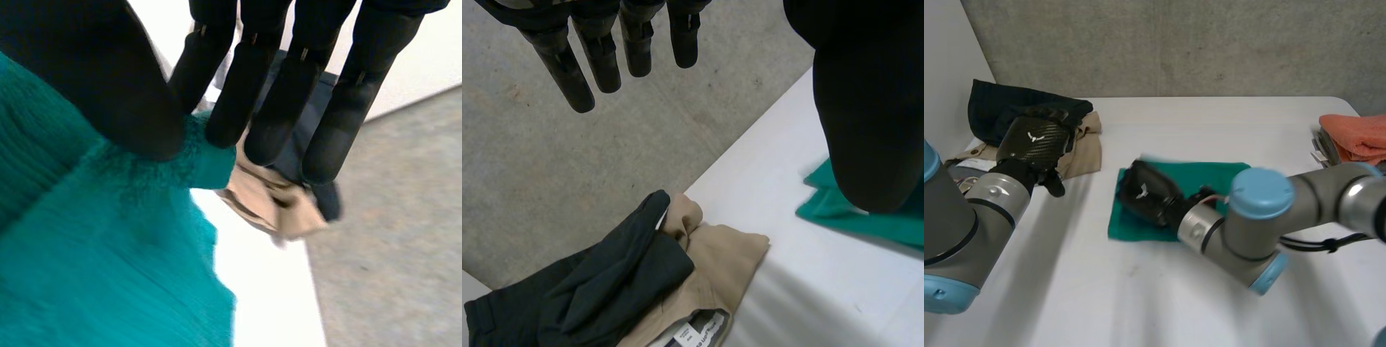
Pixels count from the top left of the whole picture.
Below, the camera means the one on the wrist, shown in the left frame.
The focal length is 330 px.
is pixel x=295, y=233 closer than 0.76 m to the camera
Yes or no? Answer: yes
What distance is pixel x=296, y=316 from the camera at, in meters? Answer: 0.462 m
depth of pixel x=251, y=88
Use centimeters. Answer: 13.0 cm
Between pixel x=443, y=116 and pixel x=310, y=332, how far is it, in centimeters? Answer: 55.6 cm
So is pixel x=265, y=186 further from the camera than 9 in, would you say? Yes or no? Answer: yes
